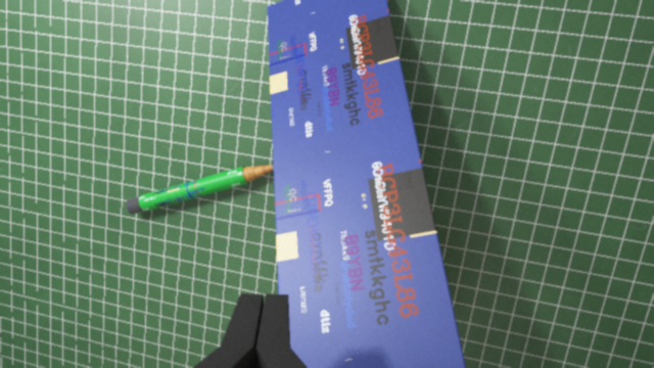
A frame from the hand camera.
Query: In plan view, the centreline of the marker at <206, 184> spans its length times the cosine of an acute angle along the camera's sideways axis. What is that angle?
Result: Roughly 16°.
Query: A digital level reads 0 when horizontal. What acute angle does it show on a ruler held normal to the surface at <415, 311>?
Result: Roughly 56°.
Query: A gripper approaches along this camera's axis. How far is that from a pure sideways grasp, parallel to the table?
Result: Roughly 75°.
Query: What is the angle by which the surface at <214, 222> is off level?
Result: Roughly 0°.
